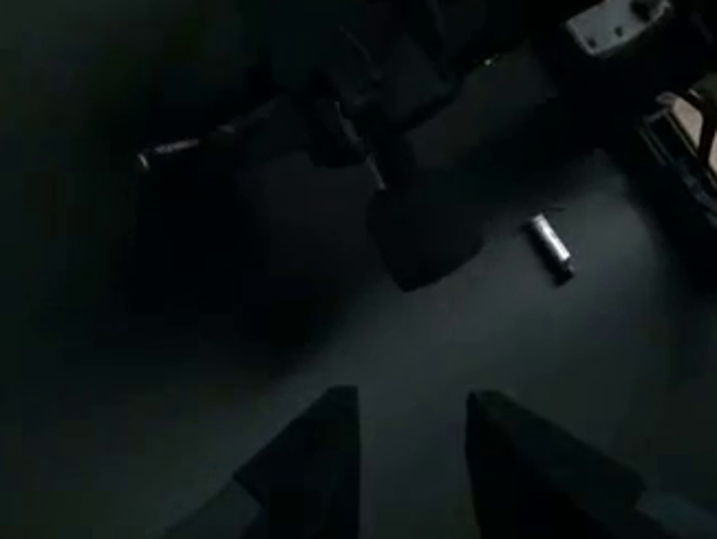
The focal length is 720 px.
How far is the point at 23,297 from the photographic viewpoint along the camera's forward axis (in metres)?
0.26

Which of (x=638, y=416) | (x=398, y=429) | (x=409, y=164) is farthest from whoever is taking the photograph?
(x=638, y=416)

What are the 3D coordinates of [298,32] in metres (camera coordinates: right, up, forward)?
(-0.021, 0.082, 0.252)

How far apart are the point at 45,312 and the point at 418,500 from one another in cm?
17.5

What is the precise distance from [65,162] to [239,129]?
73 mm

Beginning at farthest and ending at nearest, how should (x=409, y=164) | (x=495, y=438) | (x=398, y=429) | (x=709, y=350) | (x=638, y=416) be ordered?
1. (x=709, y=350)
2. (x=638, y=416)
3. (x=398, y=429)
4. (x=409, y=164)
5. (x=495, y=438)

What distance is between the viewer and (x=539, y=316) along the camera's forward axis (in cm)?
41.4

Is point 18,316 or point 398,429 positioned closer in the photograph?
point 18,316

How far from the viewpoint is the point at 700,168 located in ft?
1.85

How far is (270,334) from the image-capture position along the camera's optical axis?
310mm

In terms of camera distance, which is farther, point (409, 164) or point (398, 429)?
point (398, 429)

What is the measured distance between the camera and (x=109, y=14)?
338 mm

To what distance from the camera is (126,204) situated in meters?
0.30

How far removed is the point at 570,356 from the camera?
1.358 ft

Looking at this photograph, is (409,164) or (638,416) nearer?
(409,164)

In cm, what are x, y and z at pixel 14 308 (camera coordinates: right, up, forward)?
(-12.5, -1.4, 25.6)

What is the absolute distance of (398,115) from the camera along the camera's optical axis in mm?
267

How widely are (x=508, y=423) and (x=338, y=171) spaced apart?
0.30 meters

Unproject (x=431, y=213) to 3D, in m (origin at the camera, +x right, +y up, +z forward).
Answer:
(0.029, 0.022, 0.288)

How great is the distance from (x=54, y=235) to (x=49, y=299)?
0.03m

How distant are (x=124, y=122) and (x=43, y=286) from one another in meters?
0.09

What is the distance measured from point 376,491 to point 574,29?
0.41m

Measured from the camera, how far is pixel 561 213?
0.47 m
